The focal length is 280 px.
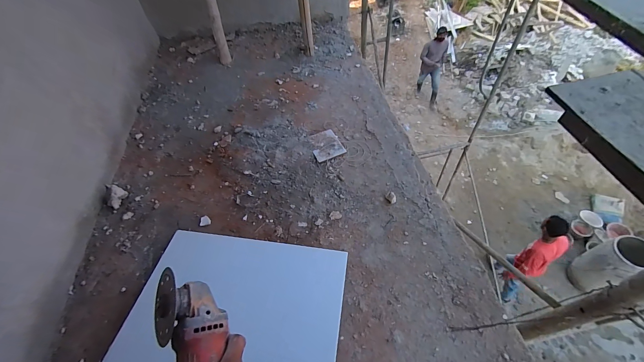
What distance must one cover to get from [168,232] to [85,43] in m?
0.82

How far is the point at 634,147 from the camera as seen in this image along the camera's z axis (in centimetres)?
61.2

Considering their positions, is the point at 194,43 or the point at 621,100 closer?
the point at 621,100

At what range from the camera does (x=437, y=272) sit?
2.362 feet

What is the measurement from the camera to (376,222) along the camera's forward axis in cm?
82.5

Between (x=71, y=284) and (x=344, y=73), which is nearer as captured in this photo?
(x=71, y=284)

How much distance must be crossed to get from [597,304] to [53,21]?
1.64 m

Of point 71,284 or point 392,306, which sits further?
point 71,284

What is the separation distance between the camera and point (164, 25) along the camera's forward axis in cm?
156.7

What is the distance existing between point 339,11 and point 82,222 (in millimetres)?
1580

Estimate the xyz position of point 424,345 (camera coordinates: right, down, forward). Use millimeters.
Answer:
(227, 364, 623)

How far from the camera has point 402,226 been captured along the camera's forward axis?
811 millimetres

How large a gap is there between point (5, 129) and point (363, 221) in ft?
3.12

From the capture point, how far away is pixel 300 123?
1.12 metres

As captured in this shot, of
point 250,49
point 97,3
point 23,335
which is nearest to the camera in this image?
point 23,335

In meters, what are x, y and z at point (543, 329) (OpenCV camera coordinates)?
(0.528, 0.354, 0.671)

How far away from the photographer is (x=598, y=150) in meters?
0.66

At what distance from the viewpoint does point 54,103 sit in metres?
0.84

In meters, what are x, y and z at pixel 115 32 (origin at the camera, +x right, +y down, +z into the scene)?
(-0.907, -0.655, 1.240)

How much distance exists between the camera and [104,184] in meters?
0.95

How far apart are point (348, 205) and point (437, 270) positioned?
0.30 m

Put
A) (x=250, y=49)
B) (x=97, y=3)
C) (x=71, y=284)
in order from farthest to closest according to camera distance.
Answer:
(x=250, y=49), (x=97, y=3), (x=71, y=284)

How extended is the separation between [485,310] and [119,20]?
176.2 centimetres
